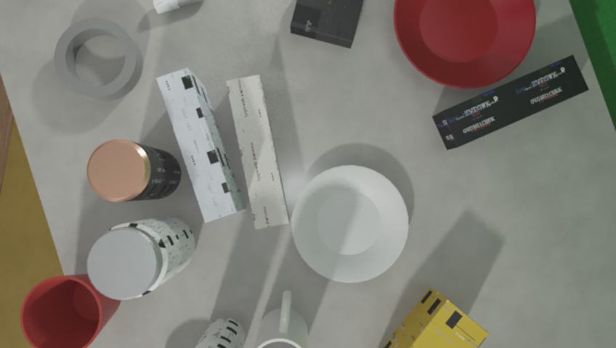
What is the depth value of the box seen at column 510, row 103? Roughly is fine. Approximately 521 mm
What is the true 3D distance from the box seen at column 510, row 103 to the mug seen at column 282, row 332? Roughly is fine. Approximately 395 mm
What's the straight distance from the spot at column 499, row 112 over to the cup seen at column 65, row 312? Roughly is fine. Approximately 604 mm
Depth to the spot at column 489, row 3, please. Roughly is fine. Approximately 562 mm
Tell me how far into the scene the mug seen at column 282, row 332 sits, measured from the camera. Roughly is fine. Approximately 449 mm
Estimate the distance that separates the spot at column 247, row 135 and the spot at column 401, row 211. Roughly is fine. Approximately 222 mm
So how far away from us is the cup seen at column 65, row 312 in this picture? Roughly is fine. Approximately 516 mm
